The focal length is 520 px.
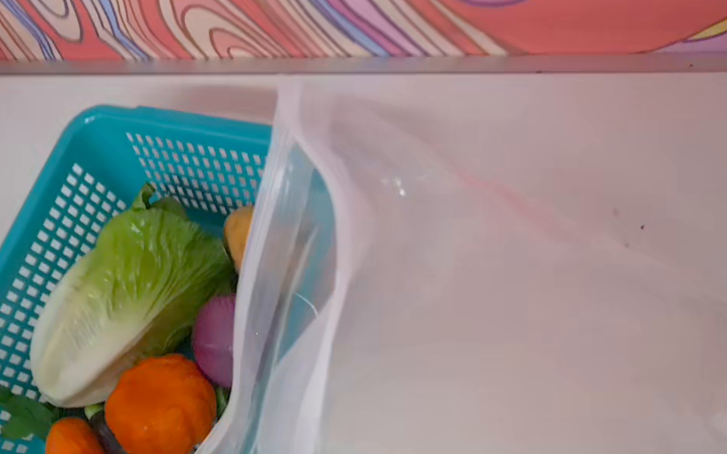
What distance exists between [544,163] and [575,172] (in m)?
0.026

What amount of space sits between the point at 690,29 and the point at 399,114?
0.257 meters

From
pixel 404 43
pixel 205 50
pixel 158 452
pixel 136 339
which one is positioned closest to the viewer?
pixel 158 452

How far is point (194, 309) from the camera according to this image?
41.9cm

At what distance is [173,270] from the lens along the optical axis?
39.9 centimetres

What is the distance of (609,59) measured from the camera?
53.6cm

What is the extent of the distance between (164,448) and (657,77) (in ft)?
1.660

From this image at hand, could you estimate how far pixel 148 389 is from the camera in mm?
367

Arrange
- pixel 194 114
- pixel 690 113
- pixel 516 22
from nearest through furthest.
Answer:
pixel 194 114, pixel 690 113, pixel 516 22

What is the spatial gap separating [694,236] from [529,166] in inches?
5.21

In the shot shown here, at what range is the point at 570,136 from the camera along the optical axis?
49.2cm

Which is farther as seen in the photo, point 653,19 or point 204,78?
point 204,78

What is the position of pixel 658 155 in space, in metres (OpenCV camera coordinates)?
(0.239, -0.052, 0.472)

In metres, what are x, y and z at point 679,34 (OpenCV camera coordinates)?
(0.274, -0.155, 0.521)

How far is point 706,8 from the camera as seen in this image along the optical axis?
500mm

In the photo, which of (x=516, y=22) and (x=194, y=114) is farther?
(x=516, y=22)

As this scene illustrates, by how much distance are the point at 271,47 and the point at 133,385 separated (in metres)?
0.385

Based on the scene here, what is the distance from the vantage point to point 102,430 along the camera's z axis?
1.291ft

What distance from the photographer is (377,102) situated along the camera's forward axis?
0.542 m

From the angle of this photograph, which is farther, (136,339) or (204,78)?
(204,78)

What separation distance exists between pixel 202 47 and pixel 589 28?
0.405 meters

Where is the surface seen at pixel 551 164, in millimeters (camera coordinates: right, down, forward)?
(158, -47, 482)

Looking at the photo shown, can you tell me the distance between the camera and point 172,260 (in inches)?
15.66
